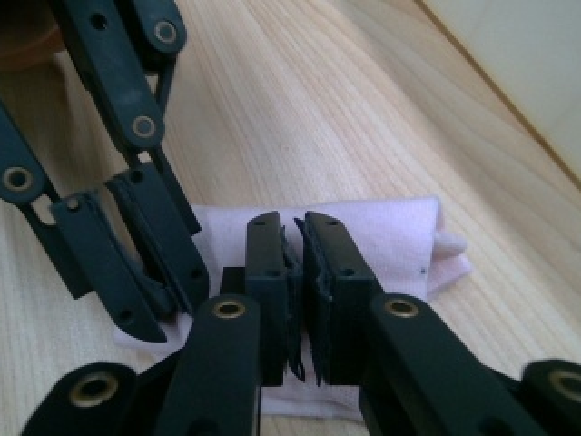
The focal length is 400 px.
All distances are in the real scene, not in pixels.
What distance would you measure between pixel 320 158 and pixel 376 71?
0.198 feet

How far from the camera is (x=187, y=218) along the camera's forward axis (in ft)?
0.325

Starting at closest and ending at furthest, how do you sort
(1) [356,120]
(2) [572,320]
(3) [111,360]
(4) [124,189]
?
1. (4) [124,189]
2. (3) [111,360]
3. (2) [572,320]
4. (1) [356,120]

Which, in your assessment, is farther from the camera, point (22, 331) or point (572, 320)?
point (572, 320)

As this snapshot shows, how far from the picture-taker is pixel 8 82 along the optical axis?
0.161 metres

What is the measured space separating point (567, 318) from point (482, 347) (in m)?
0.033

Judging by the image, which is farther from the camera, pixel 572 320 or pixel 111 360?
pixel 572 320

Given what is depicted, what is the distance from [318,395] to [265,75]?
0.135m

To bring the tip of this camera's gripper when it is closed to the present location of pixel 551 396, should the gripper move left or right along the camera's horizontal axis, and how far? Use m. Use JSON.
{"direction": "right", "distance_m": 0.033}

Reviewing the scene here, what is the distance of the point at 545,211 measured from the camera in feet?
0.520

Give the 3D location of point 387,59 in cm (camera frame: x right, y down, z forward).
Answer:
(4.6, -7.6, 19.3)

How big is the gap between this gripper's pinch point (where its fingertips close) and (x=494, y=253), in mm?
81

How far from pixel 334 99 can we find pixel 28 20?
118mm

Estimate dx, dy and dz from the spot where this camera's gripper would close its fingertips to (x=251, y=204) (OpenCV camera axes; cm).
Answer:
(-1.4, -1.2, 3.2)

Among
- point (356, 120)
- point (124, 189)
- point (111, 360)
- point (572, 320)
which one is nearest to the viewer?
point (124, 189)

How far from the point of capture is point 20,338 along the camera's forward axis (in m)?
0.113

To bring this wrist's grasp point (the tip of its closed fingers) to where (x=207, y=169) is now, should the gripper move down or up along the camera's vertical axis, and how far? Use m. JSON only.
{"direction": "up", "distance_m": 0.025}

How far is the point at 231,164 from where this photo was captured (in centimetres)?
15.3

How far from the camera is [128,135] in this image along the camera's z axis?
3.39 inches

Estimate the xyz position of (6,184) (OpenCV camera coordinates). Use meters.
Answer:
(-0.057, -0.007, 0.074)

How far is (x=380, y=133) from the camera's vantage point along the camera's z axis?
169mm

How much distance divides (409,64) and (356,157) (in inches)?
2.56

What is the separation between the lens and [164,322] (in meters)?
0.097

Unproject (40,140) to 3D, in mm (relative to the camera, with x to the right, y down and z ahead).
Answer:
(-99, -31, 148)

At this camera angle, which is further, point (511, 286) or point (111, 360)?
point (511, 286)

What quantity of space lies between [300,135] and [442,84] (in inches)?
2.96

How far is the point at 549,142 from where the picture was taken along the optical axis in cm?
17.0
